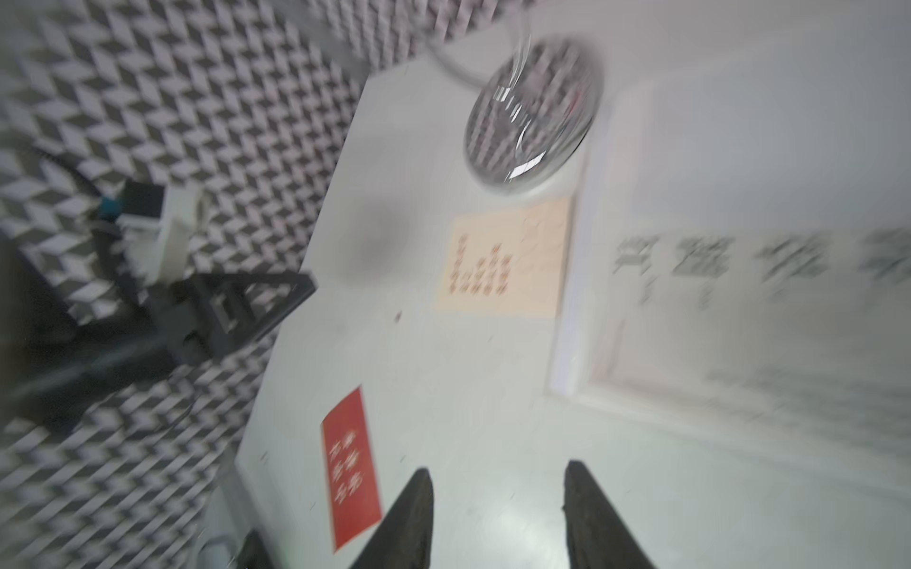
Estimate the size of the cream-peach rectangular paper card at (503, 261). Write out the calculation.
True size ≈ 9.6 cm
Endpoints: (499, 313), (507, 210)
Apparent size = sqrt((507 - 499)^2 + (313 - 210)^2) = 103 px
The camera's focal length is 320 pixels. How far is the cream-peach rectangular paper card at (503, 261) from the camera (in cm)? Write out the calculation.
Depth = focal length * true size / apparent size = 320 * 9.6 / 103 = 29.8 cm
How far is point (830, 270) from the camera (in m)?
0.169
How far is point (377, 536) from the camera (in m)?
0.067
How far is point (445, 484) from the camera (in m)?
0.279
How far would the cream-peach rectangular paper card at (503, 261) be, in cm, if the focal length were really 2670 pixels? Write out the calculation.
Depth = focal length * true size / apparent size = 2670 * 9.6 / 103 = 248.9 cm
